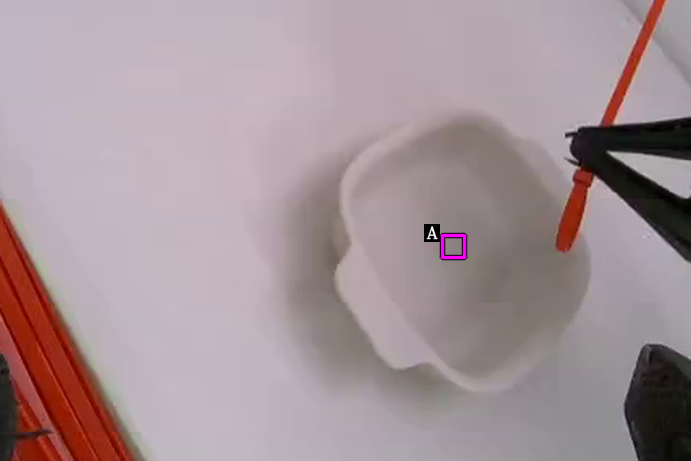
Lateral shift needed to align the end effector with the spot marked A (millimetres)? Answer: right 85 millimetres
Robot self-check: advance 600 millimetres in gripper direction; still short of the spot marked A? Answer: no
